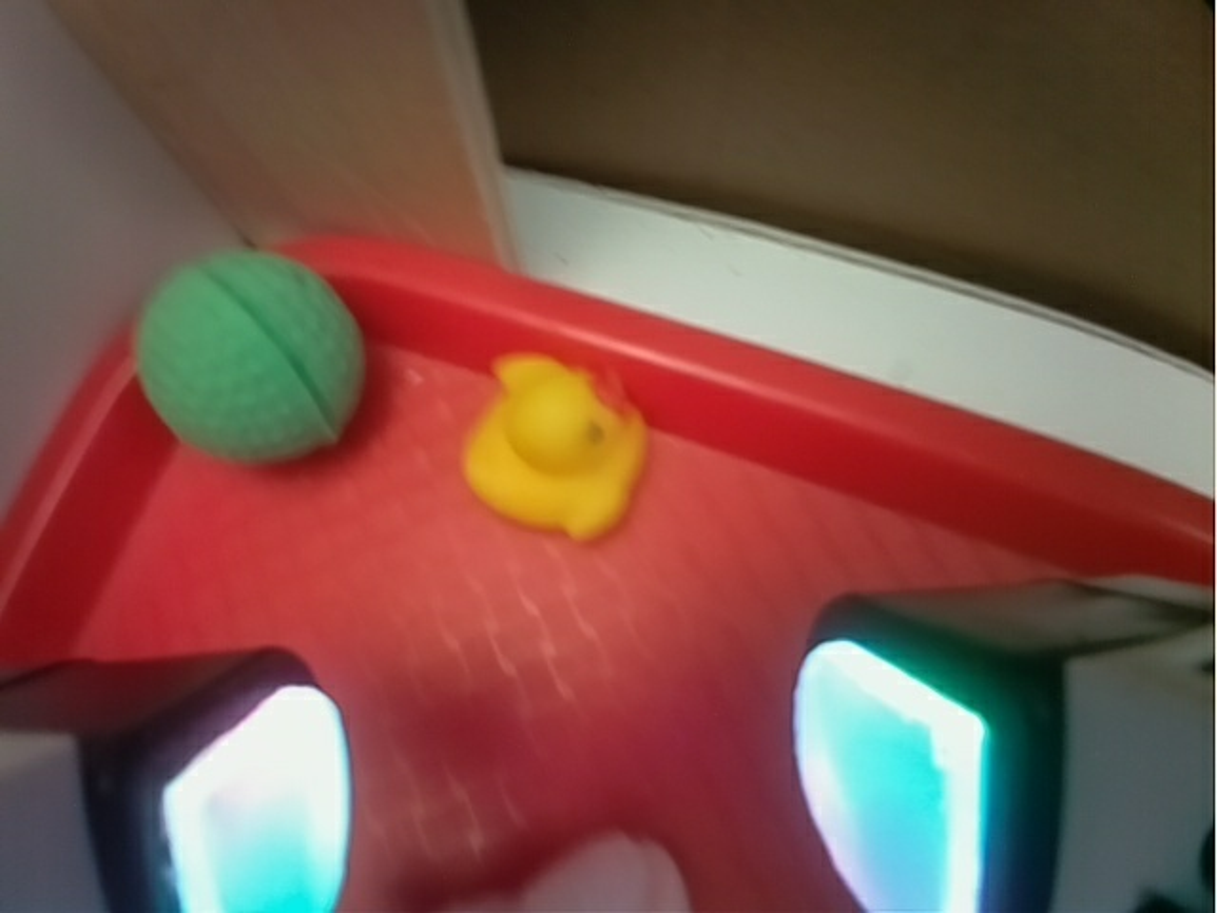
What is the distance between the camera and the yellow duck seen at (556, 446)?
10.6 centimetres
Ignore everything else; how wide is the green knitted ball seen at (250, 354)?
4.0 centimetres
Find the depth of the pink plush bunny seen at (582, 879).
8.8 centimetres
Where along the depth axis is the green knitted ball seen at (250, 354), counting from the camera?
10.5 centimetres
